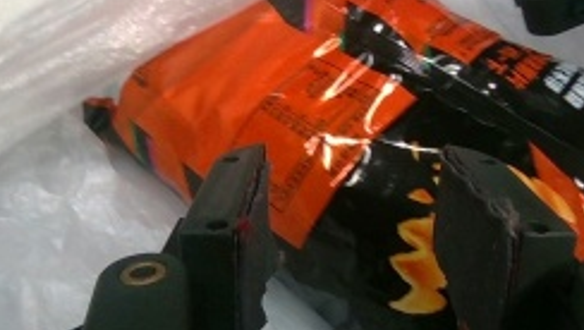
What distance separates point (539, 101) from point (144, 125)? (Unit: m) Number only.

0.134

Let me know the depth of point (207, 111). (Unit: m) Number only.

0.175

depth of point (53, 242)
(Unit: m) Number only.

0.189

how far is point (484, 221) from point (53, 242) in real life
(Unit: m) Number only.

0.160

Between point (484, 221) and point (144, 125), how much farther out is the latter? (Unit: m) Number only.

0.103

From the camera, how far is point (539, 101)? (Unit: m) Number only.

0.167

